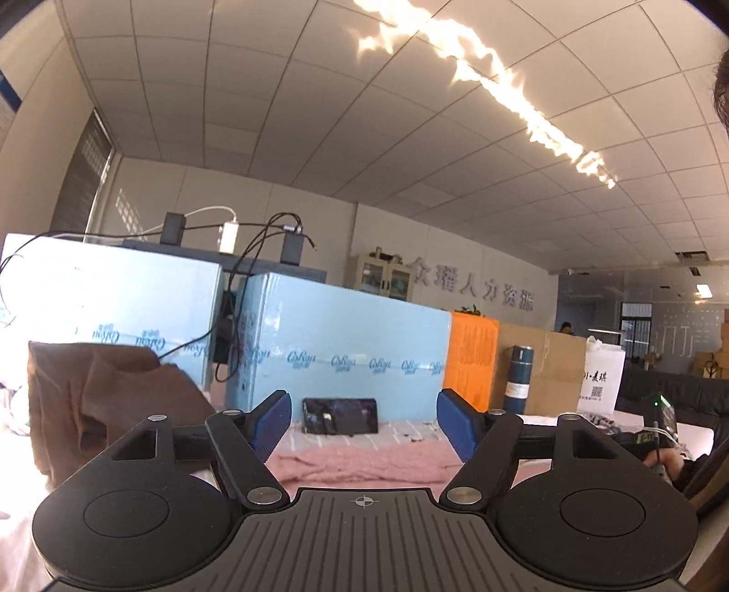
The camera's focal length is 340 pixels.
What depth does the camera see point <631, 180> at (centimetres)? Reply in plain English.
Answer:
In camera coordinates, point <631, 180> has a depth of 230 centimetres.
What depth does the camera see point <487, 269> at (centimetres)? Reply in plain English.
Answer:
In camera coordinates, point <487, 269> has a depth of 536 centimetres.
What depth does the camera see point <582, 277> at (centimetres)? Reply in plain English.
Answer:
In camera coordinates, point <582, 277> has a depth of 544 centimetres.
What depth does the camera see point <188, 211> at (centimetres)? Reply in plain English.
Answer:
In camera coordinates, point <188, 211> has a depth of 361 centimetres.
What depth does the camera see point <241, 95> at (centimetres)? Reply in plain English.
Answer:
In camera coordinates, point <241, 95> has a depth of 223 centimetres.
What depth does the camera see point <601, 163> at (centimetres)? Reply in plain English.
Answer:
In camera coordinates, point <601, 163> has a depth of 224 centimetres.
